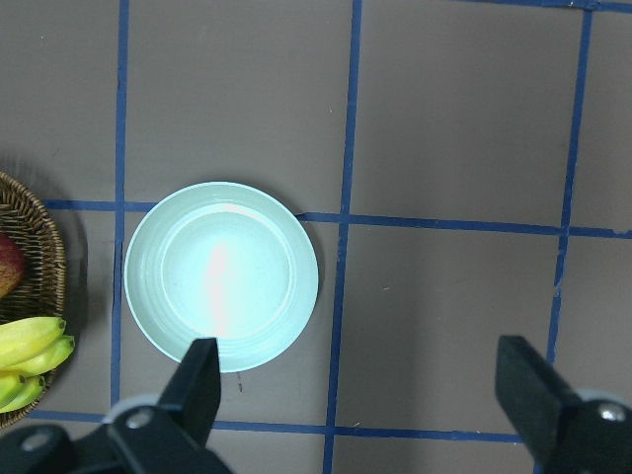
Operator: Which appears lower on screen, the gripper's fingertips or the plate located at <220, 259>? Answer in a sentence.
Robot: In the camera image, the gripper's fingertips appear lower than the plate located at <220, 259>.
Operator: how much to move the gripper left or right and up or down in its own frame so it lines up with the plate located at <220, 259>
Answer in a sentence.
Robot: Move 0.129 meters left and 0.055 meters down.
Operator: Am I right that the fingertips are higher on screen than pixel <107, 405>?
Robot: Yes.
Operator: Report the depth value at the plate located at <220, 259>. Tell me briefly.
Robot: 0.493 meters from the camera.
